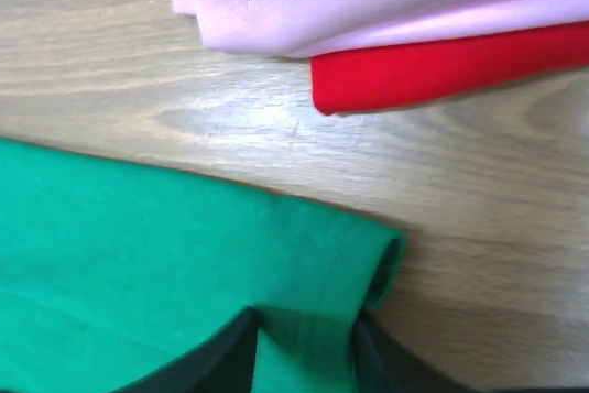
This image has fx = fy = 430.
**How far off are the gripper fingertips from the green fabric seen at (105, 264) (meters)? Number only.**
0.095

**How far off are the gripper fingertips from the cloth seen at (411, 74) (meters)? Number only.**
0.083

